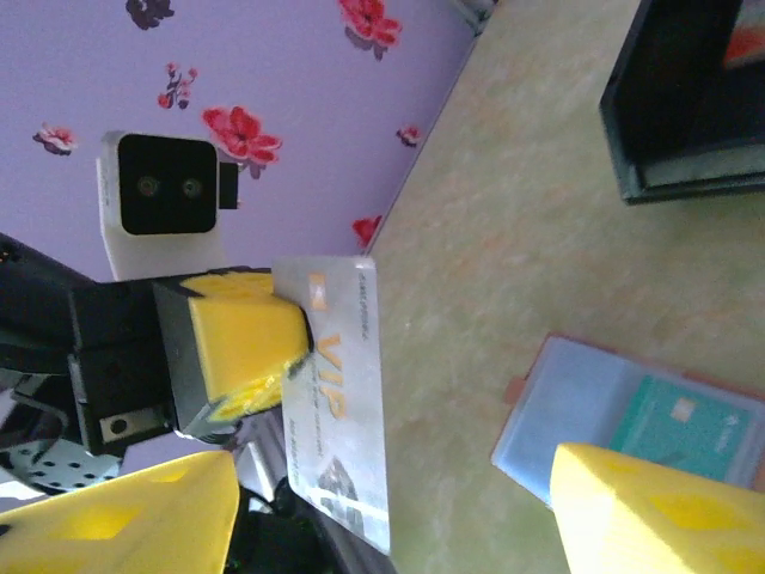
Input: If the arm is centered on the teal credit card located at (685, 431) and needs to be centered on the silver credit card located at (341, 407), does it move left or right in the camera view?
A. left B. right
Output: A
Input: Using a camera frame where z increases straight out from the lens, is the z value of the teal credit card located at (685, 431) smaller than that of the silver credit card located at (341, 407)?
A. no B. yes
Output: A
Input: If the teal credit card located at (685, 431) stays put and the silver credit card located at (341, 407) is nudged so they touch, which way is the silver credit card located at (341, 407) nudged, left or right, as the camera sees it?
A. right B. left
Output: A
